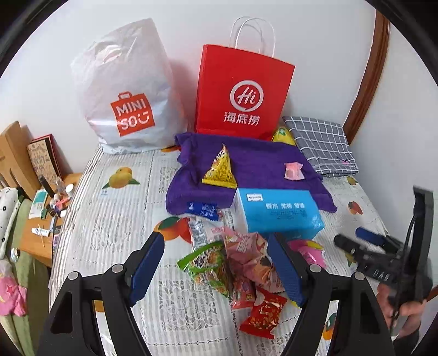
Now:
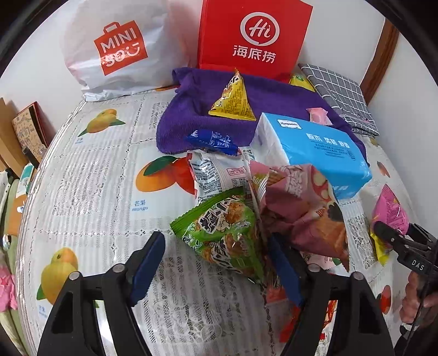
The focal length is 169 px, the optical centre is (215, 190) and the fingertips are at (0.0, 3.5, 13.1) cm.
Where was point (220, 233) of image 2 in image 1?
[204, 268]
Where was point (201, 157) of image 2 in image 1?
[196, 219]
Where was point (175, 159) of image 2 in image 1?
[178, 219]
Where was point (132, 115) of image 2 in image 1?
[144, 177]
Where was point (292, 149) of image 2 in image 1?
[251, 219]
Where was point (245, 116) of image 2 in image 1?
[229, 182]
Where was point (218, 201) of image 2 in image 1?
[205, 250]
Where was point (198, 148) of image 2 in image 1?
[194, 214]
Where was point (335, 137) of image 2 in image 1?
[293, 199]
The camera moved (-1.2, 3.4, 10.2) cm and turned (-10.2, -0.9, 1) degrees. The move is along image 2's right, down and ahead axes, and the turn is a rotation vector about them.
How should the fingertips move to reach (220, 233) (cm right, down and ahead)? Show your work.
Same point in image 1: (204, 268)
Lens distortion: too large to triangulate
Estimated depth ≈ 11.7 cm
Right of the camera = (x - centre x) · depth / focal length = (220 - 215) · 11.7 / 169 = 0.3 cm
Down from the camera = (y - centre y) · depth / focal length = (233 - 190) · 11.7 / 169 = 3.0 cm
From the fingertips = (right, down, depth) - fingertips = (0.3, 3.0, 11.7) - (0.0, 3.5, 13.1) = (0.3, -0.5, -1.4) cm
Between the fingers? yes
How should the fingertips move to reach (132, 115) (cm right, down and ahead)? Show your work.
Same point in image 1: (144, 177)
Lens distortion: too large to triangulate
Estimated depth ≈ 22.7 cm
Right of the camera ≈ -13.4 cm
Down from the camera ≈ -12.0 cm
From the fingertips = (right, down, depth) - fingertips = (-13.4, -12.0, 22.7) - (0.0, 3.5, 13.1) = (-13.4, -15.5, 9.6) cm
Between the fingers? no
